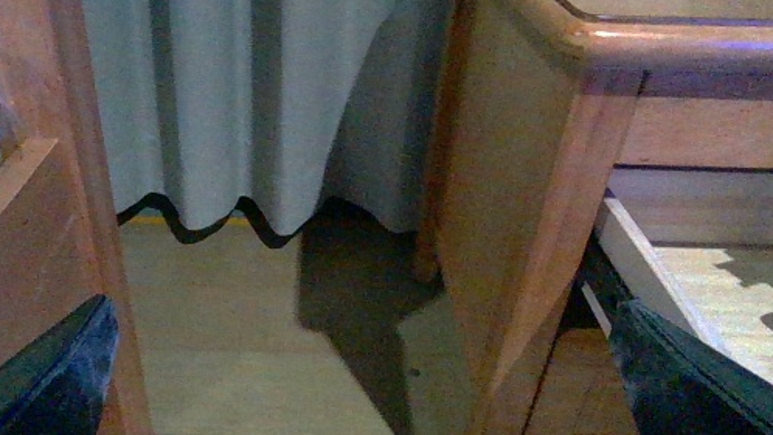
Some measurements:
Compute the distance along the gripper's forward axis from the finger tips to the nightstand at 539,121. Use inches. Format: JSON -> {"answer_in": 12.0}
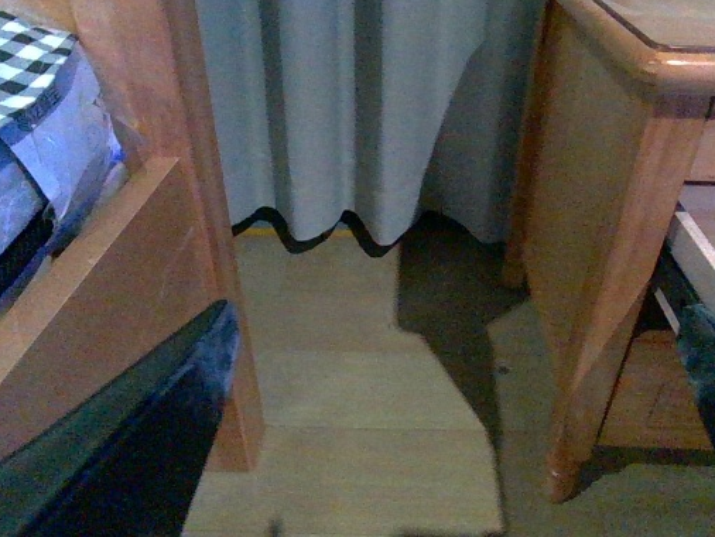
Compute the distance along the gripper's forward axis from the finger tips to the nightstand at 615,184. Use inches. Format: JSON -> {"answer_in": 11.4}
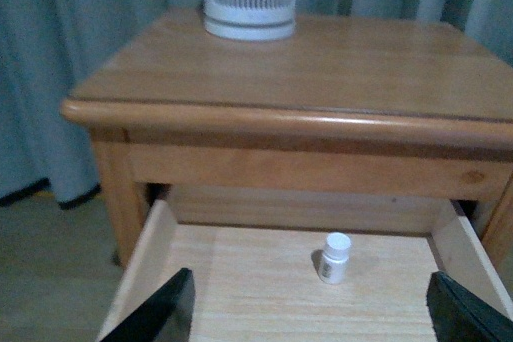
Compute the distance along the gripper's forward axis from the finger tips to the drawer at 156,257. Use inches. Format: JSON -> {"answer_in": 10.0}
